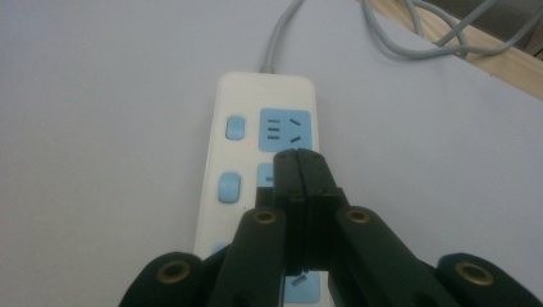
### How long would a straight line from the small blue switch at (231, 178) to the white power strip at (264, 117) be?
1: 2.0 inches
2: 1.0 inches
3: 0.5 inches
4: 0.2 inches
1

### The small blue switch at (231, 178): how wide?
0.5 inches

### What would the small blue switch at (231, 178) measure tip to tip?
0.7 inches

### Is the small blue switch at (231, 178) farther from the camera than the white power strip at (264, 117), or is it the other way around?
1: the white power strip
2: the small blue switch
1

